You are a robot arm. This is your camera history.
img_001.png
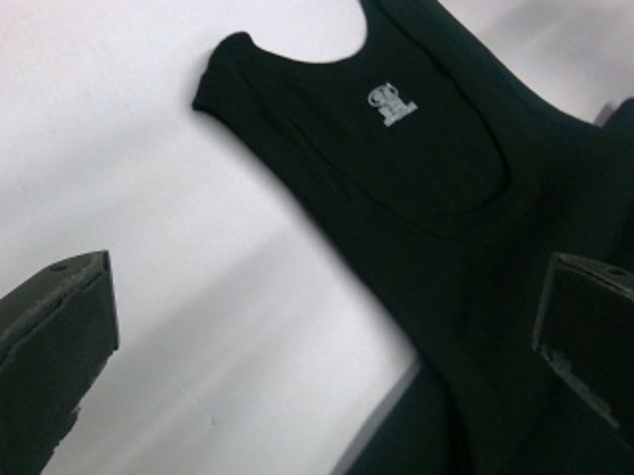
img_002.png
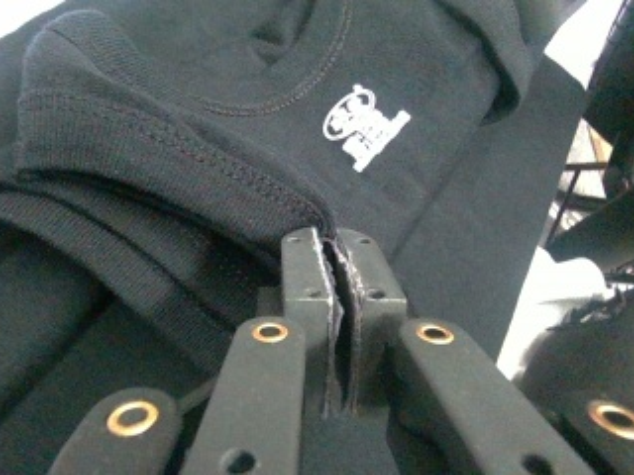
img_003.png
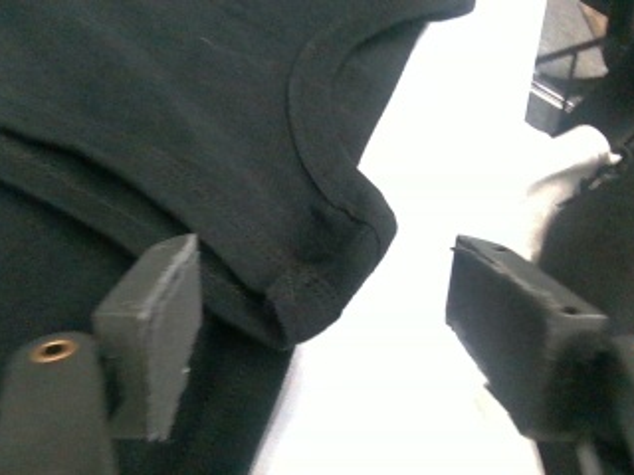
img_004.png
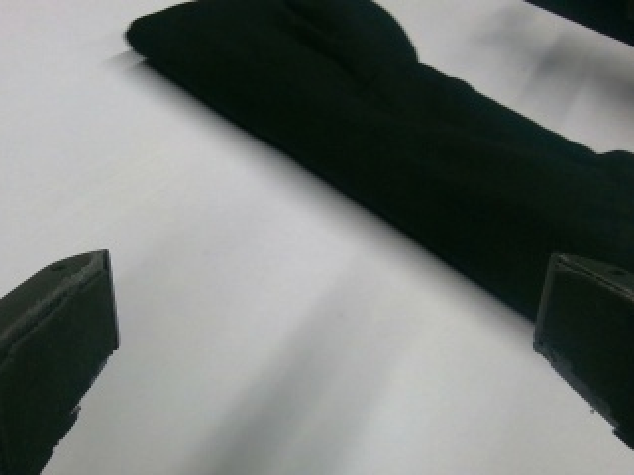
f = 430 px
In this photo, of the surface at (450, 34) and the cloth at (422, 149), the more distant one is the surface at (450, 34).
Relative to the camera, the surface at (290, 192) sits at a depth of 24 cm.
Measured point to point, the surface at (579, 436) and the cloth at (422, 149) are 16 cm apart.
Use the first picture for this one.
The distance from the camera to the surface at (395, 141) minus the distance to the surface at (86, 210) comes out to 7 cm.
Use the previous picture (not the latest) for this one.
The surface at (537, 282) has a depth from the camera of 8 cm.
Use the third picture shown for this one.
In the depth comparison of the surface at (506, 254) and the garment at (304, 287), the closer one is the surface at (506, 254).
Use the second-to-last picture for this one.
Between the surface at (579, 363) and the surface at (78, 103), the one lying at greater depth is the surface at (78, 103).
